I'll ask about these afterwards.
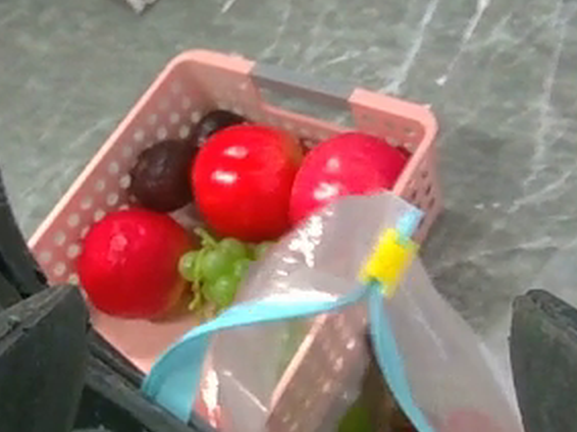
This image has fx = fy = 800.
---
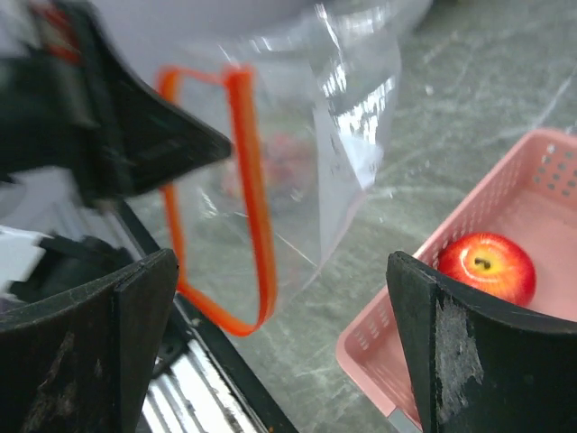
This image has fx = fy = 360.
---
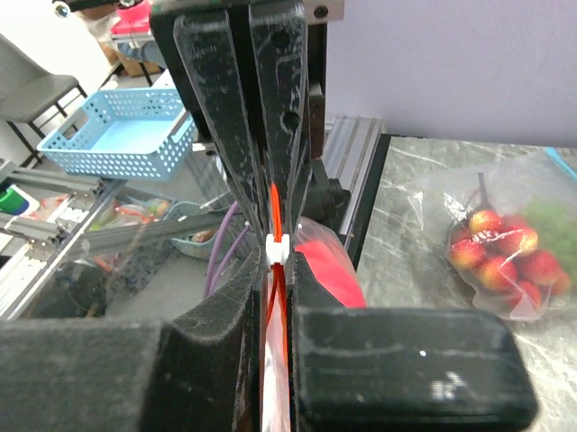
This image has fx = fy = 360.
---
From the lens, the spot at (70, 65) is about 2474 mm away.
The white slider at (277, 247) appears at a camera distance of 141 mm.
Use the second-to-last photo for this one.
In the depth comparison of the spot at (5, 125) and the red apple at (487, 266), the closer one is the spot at (5, 125).
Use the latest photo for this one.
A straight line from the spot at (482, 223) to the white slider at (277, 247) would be 335 mm long.
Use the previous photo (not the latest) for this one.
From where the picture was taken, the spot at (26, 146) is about 161 mm away.
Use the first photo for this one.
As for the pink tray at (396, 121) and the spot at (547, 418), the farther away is the pink tray at (396, 121).
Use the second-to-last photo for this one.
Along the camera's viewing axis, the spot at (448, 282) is 102 mm out.
